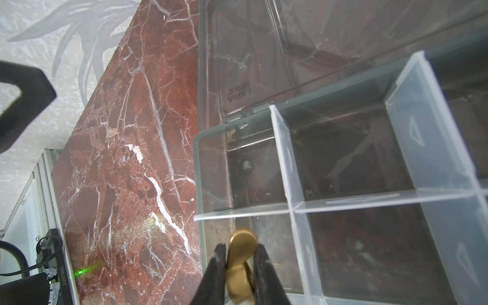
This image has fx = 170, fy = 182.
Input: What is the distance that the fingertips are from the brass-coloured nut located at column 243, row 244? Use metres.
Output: Distance is 0.013 m.
